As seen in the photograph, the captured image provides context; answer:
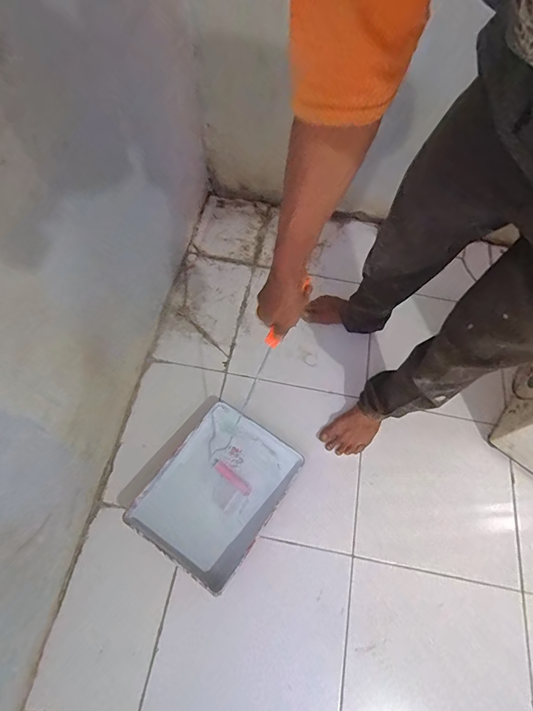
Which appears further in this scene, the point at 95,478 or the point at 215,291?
the point at 215,291

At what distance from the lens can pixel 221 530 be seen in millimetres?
914

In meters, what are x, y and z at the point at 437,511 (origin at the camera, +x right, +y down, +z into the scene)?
(0.443, 0.404, 1.000)

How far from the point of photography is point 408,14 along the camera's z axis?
0.28 meters

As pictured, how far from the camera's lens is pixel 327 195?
454mm

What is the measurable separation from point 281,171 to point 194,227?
34.4cm

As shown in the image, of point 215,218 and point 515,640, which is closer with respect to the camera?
point 515,640

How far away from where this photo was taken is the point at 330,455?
102.4 centimetres

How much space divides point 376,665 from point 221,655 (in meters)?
0.34

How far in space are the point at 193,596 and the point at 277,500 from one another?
27.9 cm

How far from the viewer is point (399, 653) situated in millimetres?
858

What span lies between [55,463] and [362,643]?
760 millimetres

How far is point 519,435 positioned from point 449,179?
0.68 metres

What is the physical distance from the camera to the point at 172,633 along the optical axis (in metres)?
0.83

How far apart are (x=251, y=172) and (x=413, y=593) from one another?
1268 millimetres

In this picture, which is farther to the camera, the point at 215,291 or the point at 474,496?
the point at 215,291

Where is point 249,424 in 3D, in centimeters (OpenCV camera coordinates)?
(-4.3, 17.8, 99.1)

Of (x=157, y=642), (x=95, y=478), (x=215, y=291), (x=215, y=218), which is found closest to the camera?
(x=157, y=642)

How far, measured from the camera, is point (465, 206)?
22.83 inches

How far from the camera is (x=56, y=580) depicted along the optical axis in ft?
2.78

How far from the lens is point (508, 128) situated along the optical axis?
0.46 meters

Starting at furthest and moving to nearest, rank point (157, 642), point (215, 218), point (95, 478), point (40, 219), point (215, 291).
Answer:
1. point (215, 218)
2. point (215, 291)
3. point (95, 478)
4. point (157, 642)
5. point (40, 219)

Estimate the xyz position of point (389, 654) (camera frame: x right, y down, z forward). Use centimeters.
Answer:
(27.2, 66.0, 85.2)
